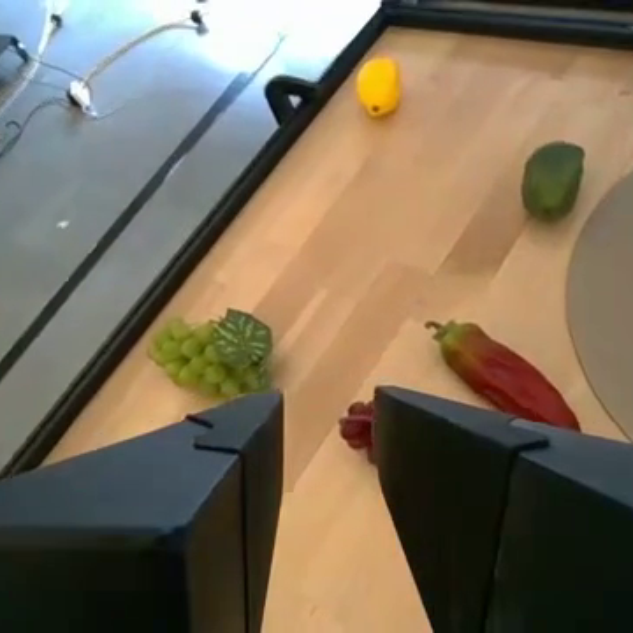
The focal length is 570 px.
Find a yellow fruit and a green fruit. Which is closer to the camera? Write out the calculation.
Yellow fruit: pixel (377, 80), depth ≈ 61.5 cm
Green fruit: pixel (552, 167), depth ≈ 47.7 cm
Comparison: 47.7 < 61.5
Closer: green fruit
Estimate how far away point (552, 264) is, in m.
0.483
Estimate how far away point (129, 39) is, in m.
2.521
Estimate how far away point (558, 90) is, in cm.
57.6
